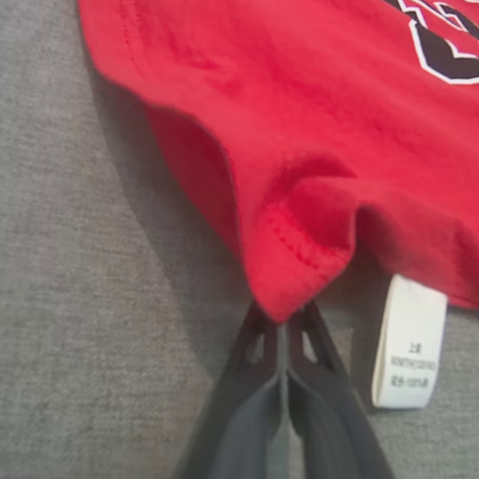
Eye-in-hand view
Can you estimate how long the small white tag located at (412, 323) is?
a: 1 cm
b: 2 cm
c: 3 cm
c
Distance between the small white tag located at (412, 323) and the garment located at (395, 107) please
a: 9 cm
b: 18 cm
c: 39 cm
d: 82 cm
a
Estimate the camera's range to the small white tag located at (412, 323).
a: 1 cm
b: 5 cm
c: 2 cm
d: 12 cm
d
